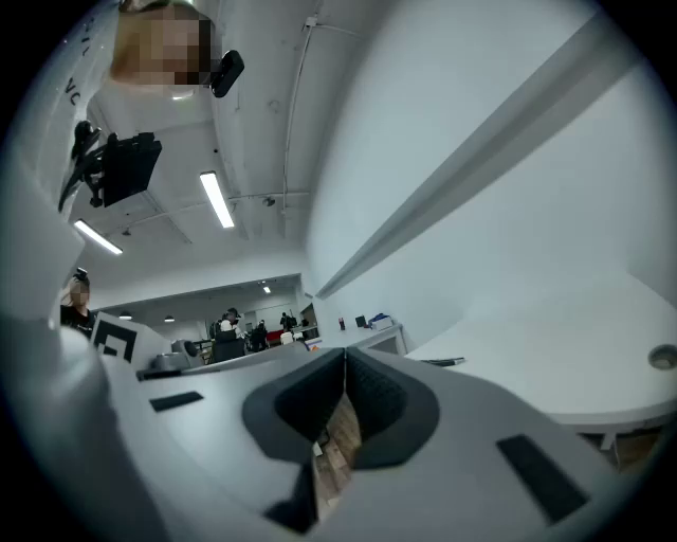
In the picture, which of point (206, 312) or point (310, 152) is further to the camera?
point (206, 312)

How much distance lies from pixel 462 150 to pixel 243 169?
9.363 feet

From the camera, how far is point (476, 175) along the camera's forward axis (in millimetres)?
587

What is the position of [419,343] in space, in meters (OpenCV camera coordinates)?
(0.608, 0.590, 1.086)

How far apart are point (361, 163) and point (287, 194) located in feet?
6.282

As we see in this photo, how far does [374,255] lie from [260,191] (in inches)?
98.70

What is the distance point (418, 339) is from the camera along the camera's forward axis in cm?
109.6

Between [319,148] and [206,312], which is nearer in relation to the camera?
[319,148]

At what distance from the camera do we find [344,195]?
1.559 m

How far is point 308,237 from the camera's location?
3374mm

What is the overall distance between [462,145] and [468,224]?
393 millimetres

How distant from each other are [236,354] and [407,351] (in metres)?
1.991

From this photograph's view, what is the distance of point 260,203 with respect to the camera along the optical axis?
2889 millimetres

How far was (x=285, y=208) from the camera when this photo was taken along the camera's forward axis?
2.923 metres

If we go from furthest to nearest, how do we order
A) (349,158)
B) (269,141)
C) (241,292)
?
(241,292) → (269,141) → (349,158)

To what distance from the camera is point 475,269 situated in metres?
0.681

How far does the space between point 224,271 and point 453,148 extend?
4316 millimetres

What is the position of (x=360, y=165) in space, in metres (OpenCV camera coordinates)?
(0.167, -0.856, 1.211)

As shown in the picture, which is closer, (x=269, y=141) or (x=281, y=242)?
(x=269, y=141)

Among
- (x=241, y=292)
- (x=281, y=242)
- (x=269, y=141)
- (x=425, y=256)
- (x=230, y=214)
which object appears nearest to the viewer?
(x=425, y=256)

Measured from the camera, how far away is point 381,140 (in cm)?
91.8

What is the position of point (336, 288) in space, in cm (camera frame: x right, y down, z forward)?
(-5.8, 36.1, 264.6)

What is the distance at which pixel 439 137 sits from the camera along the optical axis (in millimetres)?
558
